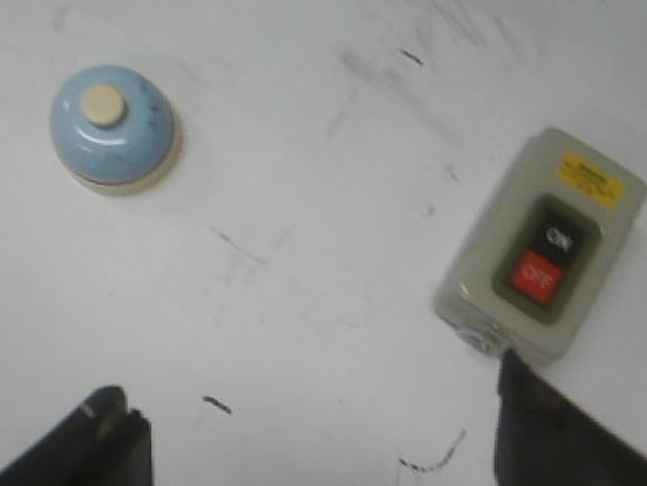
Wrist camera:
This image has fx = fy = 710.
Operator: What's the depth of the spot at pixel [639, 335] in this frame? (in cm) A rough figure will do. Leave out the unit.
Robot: 37
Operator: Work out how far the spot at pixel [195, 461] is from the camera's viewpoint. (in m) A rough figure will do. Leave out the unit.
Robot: 0.34
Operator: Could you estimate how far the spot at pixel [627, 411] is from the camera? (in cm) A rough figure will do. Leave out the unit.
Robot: 36
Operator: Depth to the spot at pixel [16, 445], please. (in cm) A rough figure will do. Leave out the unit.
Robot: 33
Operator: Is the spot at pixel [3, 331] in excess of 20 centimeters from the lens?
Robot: Yes.
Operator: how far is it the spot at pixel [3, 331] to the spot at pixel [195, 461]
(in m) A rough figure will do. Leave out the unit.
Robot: 0.11
